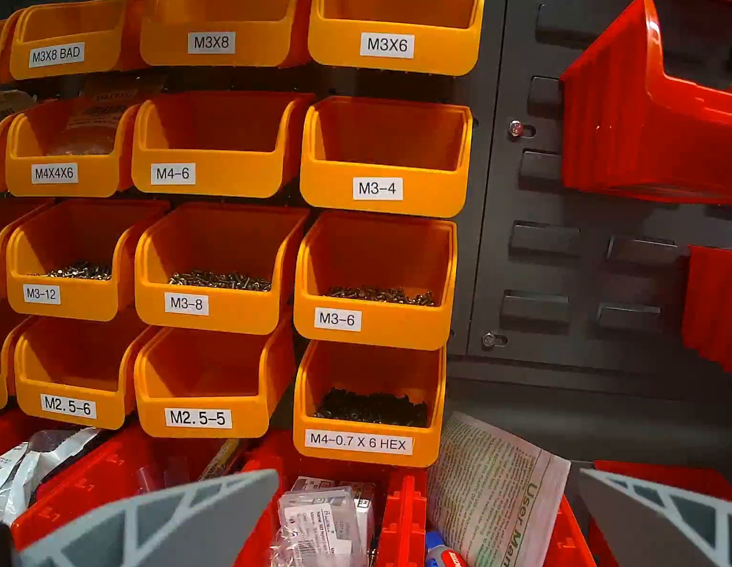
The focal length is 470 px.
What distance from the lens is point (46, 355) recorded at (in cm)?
33.2

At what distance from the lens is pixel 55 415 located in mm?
305

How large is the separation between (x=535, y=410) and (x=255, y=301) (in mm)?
226

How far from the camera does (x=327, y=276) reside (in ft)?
1.05

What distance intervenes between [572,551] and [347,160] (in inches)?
11.08

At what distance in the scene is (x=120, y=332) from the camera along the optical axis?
37.4 centimetres

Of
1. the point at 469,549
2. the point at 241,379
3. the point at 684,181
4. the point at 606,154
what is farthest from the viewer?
the point at 241,379

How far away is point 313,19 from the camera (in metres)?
0.25

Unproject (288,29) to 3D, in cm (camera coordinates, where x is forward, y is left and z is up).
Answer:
(25.7, 4.3, 13.8)

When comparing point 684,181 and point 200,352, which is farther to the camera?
point 200,352

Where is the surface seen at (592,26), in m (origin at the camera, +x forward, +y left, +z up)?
(0.304, -0.152, 0.182)

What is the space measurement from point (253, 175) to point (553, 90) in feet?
0.69

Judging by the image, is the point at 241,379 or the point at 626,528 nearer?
the point at 626,528

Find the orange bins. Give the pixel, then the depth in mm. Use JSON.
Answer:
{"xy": [212, 267], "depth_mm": 353}

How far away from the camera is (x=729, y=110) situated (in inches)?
6.18

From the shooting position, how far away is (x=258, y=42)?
0.26 m

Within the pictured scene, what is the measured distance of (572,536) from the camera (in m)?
0.23

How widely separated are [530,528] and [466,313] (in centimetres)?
16.6
